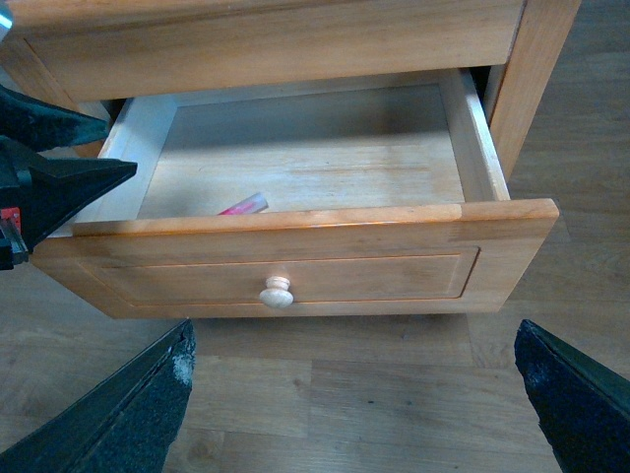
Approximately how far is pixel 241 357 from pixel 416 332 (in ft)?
0.92

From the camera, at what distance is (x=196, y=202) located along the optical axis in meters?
0.41

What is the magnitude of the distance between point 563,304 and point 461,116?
40.7cm

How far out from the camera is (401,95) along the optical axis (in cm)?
46.1

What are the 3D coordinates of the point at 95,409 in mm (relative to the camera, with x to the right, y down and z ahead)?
(-38, 29, 68)

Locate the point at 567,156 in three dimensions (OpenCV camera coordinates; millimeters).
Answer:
(496, -167, 764)

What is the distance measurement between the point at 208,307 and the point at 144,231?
11.5cm

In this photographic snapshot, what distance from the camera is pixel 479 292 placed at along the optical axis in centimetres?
30.7

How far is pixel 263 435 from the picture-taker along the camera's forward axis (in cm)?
56.1

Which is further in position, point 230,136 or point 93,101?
point 230,136

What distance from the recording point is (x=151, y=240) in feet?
0.87

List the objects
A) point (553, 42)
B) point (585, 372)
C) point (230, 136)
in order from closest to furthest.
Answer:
point (585, 372)
point (553, 42)
point (230, 136)

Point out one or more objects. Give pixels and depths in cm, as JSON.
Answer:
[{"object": "pink marker", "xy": [243, 206], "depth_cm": 39.1}]

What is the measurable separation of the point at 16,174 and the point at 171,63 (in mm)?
164

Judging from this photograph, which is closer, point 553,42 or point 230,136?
point 553,42

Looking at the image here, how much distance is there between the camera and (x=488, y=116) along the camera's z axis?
0.35 meters

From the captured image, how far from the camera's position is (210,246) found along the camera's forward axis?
0.27 meters

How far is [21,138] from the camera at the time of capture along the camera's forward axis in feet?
0.82
